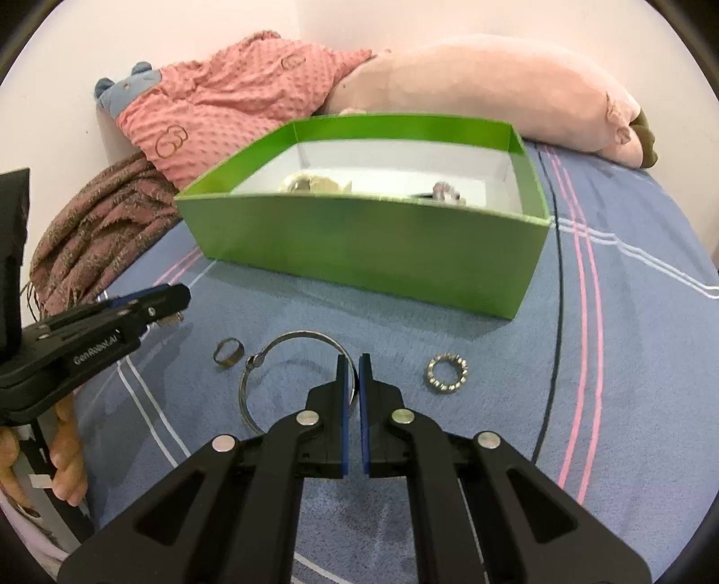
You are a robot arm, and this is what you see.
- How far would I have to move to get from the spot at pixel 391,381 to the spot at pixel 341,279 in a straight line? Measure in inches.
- 3 in
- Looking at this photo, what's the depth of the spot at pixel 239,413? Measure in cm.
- 14 cm
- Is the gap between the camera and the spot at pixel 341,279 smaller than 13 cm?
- no
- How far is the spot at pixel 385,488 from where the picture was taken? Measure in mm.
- 104 mm
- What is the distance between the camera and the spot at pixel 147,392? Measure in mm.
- 153 mm
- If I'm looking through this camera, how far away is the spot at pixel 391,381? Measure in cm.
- 14 cm
